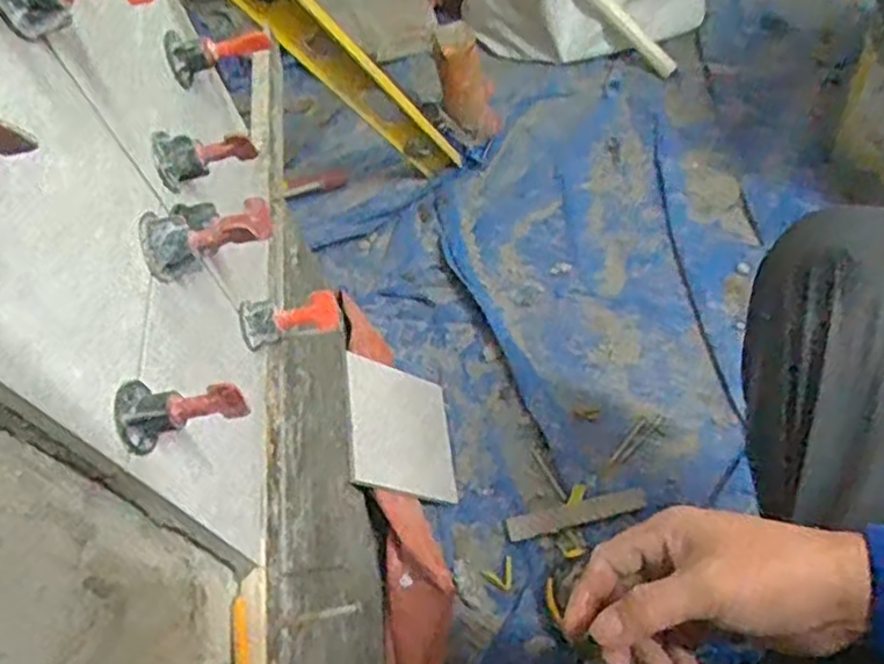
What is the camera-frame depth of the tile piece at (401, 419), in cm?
83.6
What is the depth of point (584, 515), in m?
0.81
